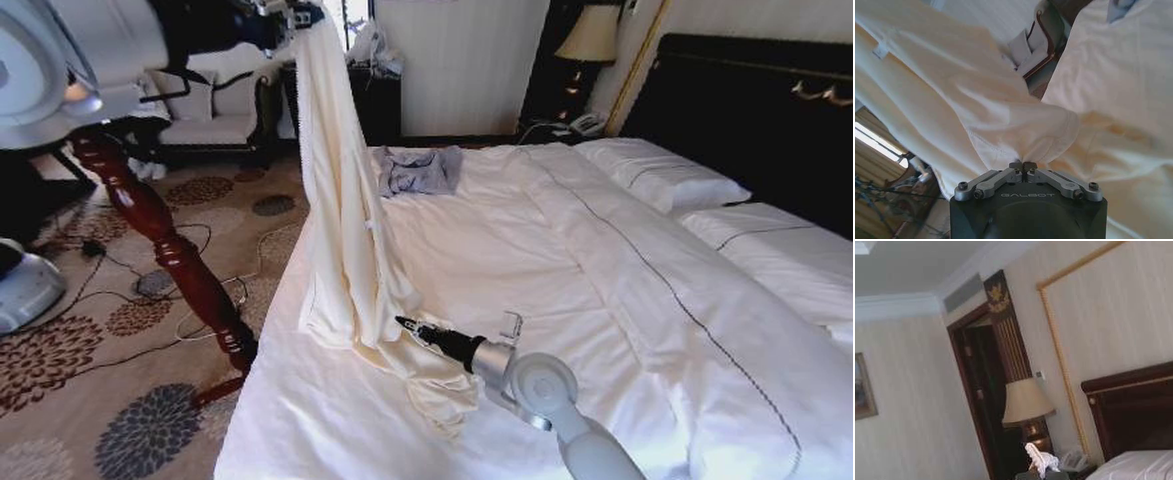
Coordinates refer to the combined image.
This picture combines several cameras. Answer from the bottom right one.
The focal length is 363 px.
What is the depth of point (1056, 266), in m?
2.588
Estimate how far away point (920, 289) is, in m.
3.690
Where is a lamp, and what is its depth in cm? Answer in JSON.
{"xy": [1029, 403], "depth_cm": 271.7}
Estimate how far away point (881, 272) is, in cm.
298.7
